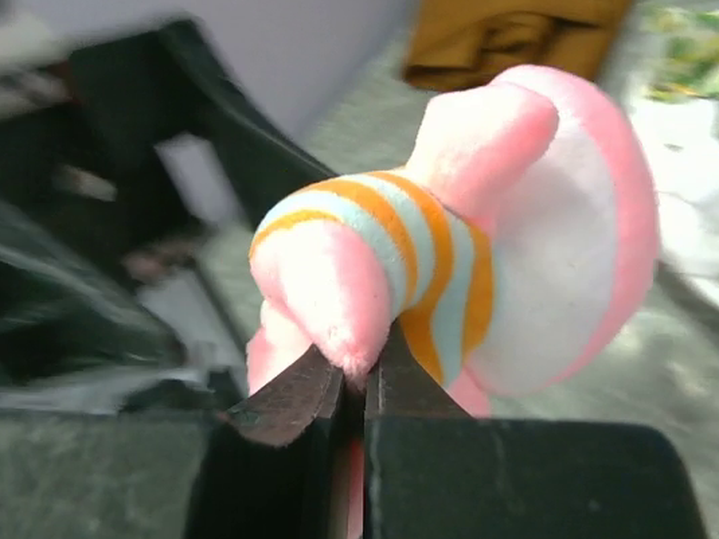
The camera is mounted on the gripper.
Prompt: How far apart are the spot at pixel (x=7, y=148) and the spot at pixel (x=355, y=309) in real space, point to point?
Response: Approx. 15.9 centimeters

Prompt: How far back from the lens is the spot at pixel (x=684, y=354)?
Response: Approx. 38.4 centimeters

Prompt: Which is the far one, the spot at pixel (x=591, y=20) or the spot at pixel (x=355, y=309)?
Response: The spot at pixel (x=591, y=20)

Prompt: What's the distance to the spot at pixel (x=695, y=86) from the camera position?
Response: Approx. 36.3 centimeters

